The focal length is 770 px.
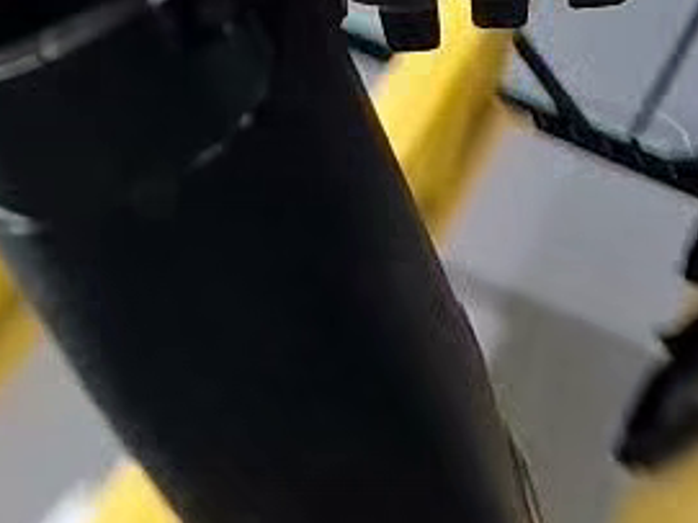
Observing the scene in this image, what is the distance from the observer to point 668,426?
66.6 centimetres

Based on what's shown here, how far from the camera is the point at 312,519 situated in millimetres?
68

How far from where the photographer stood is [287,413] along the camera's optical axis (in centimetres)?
6.1

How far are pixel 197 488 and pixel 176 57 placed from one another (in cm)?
3.5

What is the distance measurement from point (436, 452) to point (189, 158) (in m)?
0.033

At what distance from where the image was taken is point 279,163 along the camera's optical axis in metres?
0.053

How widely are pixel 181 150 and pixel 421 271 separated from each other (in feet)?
0.073

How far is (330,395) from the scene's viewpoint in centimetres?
6.1

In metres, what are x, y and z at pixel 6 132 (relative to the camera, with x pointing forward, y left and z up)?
(0.050, 0.021, 0.008)

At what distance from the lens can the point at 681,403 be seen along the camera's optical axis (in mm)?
683

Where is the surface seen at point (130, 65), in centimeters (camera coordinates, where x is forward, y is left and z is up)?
(4.8, 1.3, 1.2)

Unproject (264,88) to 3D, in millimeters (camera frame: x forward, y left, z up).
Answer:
(51, 5, 11)

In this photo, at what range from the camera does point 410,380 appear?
0.205ft

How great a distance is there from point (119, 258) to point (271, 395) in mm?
15

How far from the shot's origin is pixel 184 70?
48 mm

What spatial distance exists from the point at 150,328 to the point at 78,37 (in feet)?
0.066

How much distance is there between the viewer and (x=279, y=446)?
6.3cm
